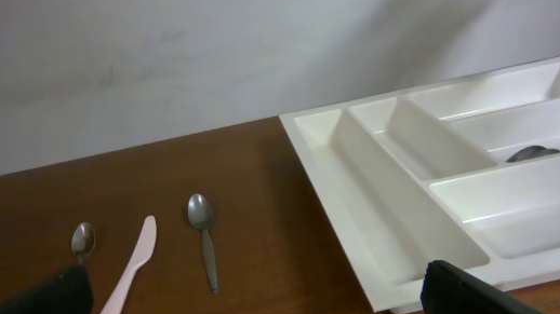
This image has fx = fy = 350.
camera depth of the container at x=367, y=221 - 14.6 in
point-to-point distance the container at x=367, y=221–the surface at x=324, y=205 - 2.9 in
additional distance the surface at x=212, y=163 beyond the surface at x=324, y=205 - 7.5 in
closest to lens, the surface at x=441, y=204 or the surface at x=253, y=163 - The surface at x=441, y=204
distance the surface at x=212, y=163 to the surface at x=198, y=101 - 5.7 in
the surface at x=198, y=101 z distance from camera - 23.6 in
